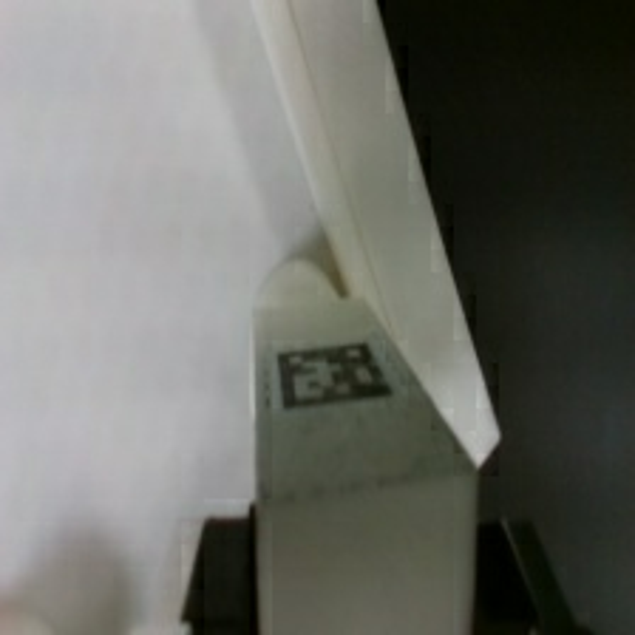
What depth does the camera see the surface at (134, 185) at?
A: 13.7 cm B: 7.3 cm C: 25.9 cm
A
What depth does the camera see the surface at (43, 239) at?
A: 1.5 cm B: 13.5 cm C: 3.2 cm D: 6.6 cm
B
What depth does the camera see the surface at (123, 324) at?
A: 6.6 cm B: 14.2 cm
B
What depth does the camera see the surface at (579, 420) at?
A: 55.2 cm B: 17.7 cm C: 31.2 cm
B
